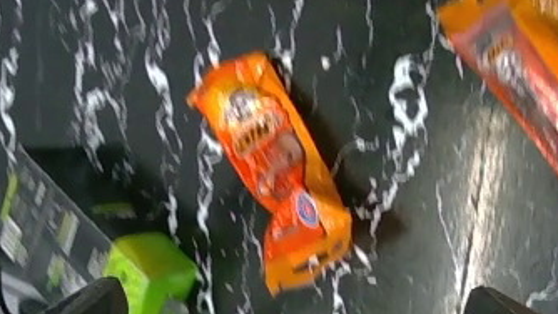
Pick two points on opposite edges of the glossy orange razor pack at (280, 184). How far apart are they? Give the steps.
Physical size ≈ 15.6 cm
Edges: (229, 62), (318, 274)
Apparent size = √((318 − 229)² + (274 − 62)²) = 230 px
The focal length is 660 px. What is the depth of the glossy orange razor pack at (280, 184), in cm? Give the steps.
Depth = focal length × physical size / apparent size = 660 × 15.6 / 230 = 44.8 cm
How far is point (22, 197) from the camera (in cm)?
54.6
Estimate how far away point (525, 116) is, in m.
0.331
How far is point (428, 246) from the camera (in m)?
0.390
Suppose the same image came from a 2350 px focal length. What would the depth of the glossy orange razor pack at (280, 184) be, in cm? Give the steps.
Depth = focal length × physical size / apparent size = 2350 × 15.6 / 230 = 159.4 cm
